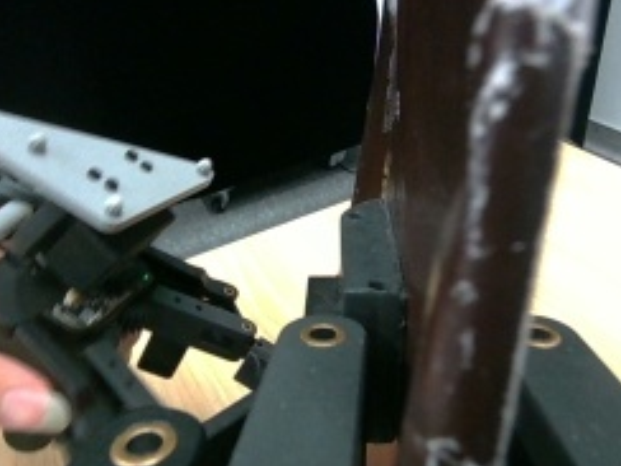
dist the surface at column 146, row 8 to the surface at column 227, row 199 = 66 cm
range to the surface at column 304, row 401 = 6 cm
distance camera to the surface at column 344, row 194 = 166 cm
the surface at column 184, row 210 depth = 169 cm
nearest to cam (the surface at column 146, row 8|the surface at column 329, row 72) = the surface at column 146, row 8
the surface at column 227, row 199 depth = 170 cm
range the surface at column 184, row 210 to the surface at column 329, row 72 = 61 cm
the surface at column 265, row 207 z distance from camera = 165 cm
